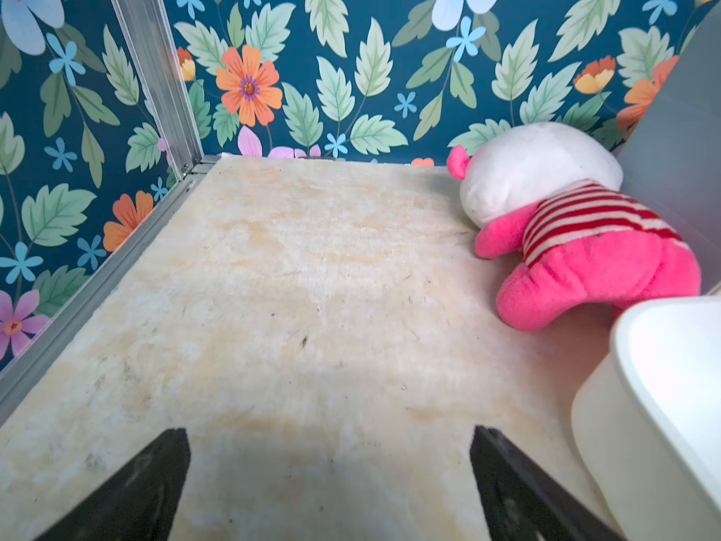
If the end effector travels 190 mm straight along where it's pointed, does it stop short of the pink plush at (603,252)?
no

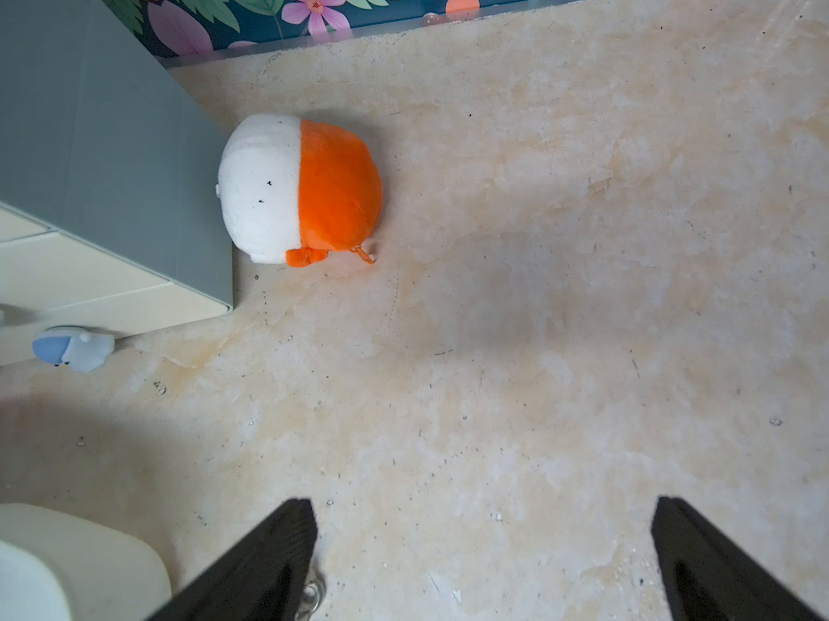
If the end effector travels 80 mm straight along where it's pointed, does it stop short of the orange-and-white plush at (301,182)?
yes

